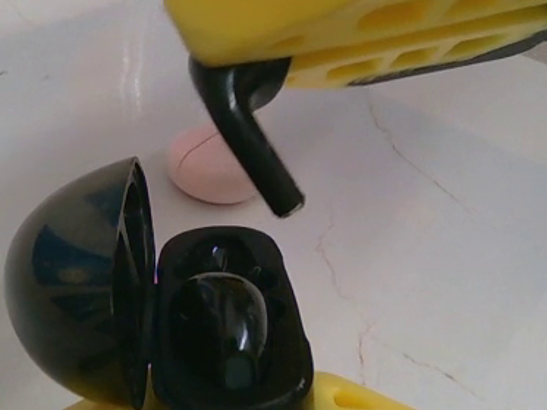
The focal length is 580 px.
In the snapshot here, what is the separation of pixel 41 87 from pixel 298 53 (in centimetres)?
27.8

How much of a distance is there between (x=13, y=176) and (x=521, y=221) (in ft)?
0.864

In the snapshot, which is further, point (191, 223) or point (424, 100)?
point (424, 100)

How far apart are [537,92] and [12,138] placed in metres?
0.418

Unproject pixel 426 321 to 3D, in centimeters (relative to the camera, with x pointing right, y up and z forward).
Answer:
(6.2, -4.8, 24.4)

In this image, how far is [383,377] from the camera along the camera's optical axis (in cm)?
21.5

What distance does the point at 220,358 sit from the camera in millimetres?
66

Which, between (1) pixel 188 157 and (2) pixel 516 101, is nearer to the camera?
(1) pixel 188 157

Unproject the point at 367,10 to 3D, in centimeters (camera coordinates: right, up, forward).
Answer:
(1.1, 2.4, 7.2)

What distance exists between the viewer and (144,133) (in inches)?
12.09

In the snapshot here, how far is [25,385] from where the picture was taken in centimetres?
17.7

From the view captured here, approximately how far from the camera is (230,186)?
0.267 meters

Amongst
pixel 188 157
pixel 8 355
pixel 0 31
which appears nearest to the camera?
pixel 8 355

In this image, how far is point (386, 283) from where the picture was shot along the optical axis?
0.845ft

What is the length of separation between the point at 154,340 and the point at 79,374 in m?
0.013

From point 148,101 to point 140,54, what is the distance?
6.5 centimetres

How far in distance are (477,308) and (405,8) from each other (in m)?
0.209

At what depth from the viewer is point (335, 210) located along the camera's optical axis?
292 mm

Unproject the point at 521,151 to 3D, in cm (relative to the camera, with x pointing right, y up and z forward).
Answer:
(16.5, 3.6, 39.6)

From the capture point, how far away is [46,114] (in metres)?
0.300

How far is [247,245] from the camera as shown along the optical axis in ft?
0.310

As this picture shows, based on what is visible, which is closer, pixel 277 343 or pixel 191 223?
pixel 277 343

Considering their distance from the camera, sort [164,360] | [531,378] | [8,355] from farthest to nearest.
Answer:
[531,378], [8,355], [164,360]
